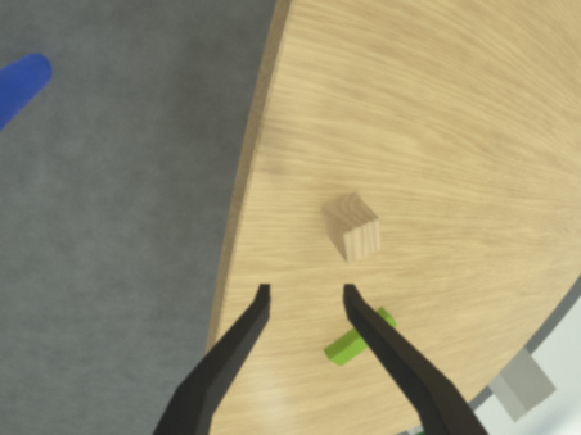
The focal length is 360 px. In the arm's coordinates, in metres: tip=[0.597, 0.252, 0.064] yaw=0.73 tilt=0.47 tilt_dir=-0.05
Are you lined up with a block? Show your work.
Block: at (352, 227)
Where the gripper would land: (249, 188)
Error right in the picture ≈ 0.062 m
Error up in the picture ≈ -0.023 m
Picture right, in the arm's axes = (cos(yaw), sin(yaw)) = (cos(0.73), sin(0.73)) = (0.745, 0.667)
Picture up, in the arm's axes = (-sin(yaw), cos(yaw)) = (-0.667, 0.745)
Move = error right * picture right + error up * picture up = 0.062 * (0.745, 0.667) + (-0.023) * (-0.667, 0.745) = (0.062, 0.024) m
Target = tip + move = (0.597, 0.252) + (0.062, 0.024) = (0.659, 0.276) m
Distance to move = sqrt(0.062^2 + 0.024^2) = 0.066 m
Lined up (within 0.02 m)? 0.066 >= 0.02, so no
